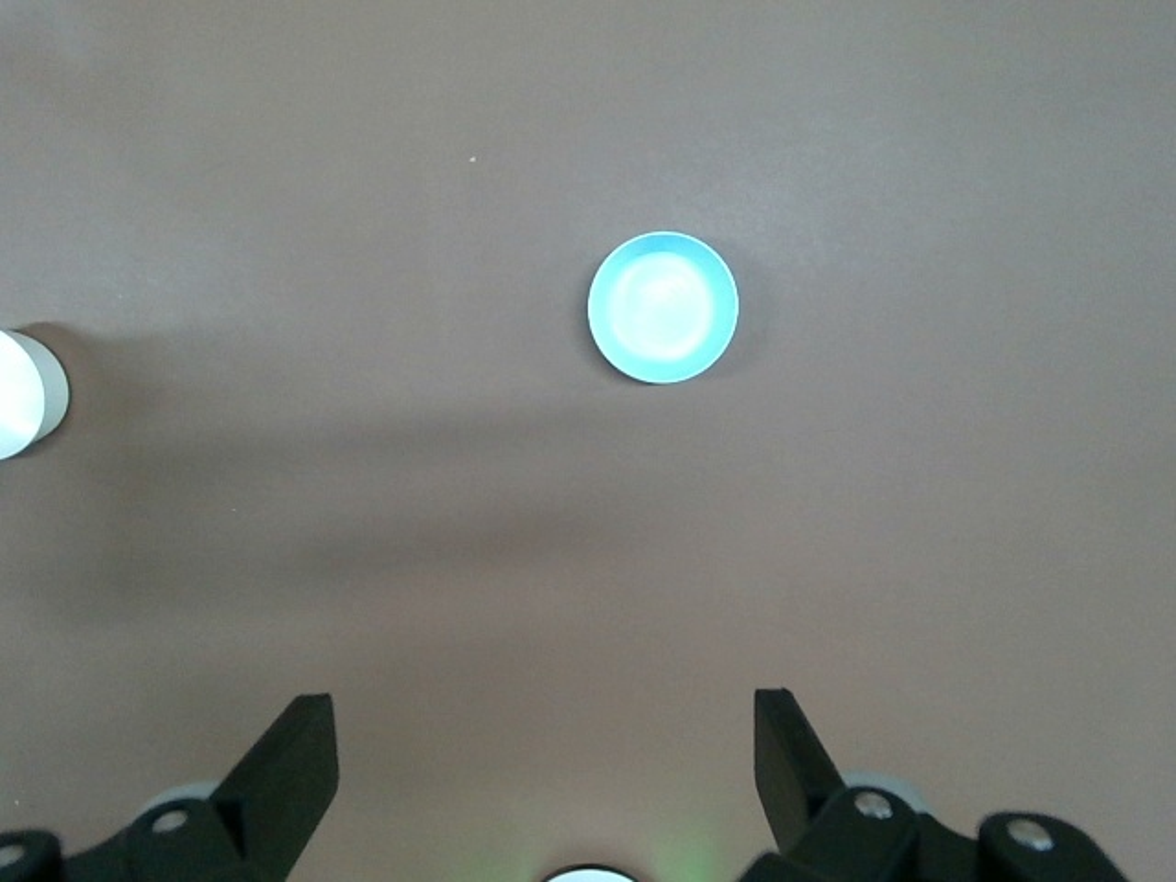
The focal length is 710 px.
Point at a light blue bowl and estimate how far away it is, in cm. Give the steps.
Location: (664, 298)
Endpoints: (663, 232), (663, 383)
Size in the image = 383 - 232 = 151 px
Actual size ≈ 12.4 cm
Depth = focal length * actual size / size in the image = 710 * 12.4 / 151 = 58.3 cm
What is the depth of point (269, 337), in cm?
62.8
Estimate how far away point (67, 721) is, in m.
0.714
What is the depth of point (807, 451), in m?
0.627
